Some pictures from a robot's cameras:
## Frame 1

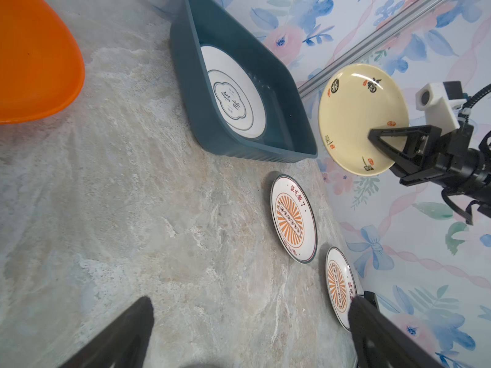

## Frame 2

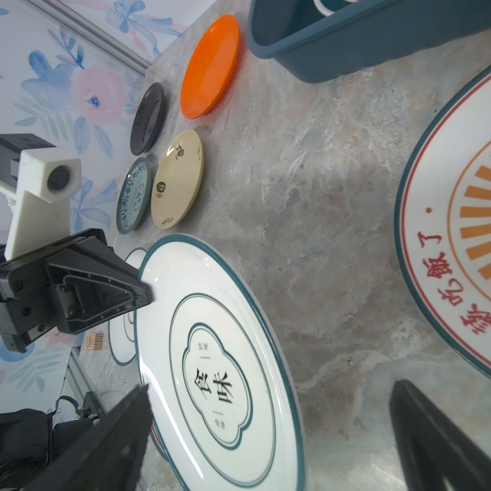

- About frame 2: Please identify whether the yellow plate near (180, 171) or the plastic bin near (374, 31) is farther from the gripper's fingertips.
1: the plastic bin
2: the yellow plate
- 2
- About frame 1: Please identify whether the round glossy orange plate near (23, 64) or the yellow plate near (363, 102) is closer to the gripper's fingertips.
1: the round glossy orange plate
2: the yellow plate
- 1
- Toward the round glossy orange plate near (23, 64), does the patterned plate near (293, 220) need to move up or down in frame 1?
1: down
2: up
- 2
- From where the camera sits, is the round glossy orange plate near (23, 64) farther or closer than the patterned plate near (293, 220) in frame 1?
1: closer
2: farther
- 1
